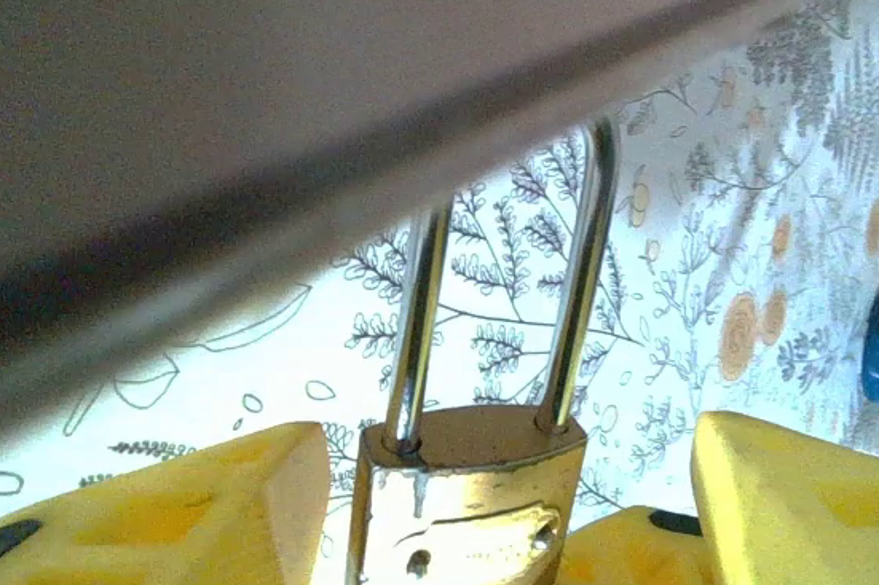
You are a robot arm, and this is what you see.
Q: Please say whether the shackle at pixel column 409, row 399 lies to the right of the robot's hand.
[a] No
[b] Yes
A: [a]
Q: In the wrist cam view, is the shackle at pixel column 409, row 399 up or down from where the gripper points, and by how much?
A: 0.5 inches up
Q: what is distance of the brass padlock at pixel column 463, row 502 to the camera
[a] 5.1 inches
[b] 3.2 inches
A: [b]
